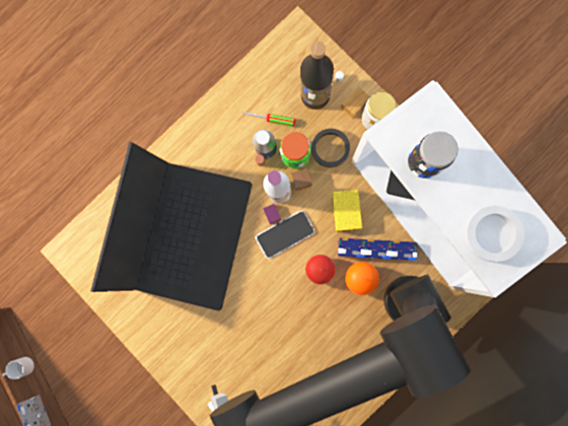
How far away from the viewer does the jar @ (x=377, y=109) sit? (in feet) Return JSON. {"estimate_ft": 4.1}
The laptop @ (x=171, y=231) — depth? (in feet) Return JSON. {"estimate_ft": 4.4}
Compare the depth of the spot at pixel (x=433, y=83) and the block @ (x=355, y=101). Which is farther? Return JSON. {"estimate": "block @ (x=355, y=101)"}
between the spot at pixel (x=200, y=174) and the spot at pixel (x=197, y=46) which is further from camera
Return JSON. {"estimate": "spot at pixel (x=197, y=46)"}
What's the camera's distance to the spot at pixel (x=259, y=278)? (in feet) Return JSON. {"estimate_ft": 4.4}
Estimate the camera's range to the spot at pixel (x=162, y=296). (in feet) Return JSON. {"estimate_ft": 4.4}
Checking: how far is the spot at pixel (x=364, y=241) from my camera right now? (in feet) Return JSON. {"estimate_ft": 4.3}
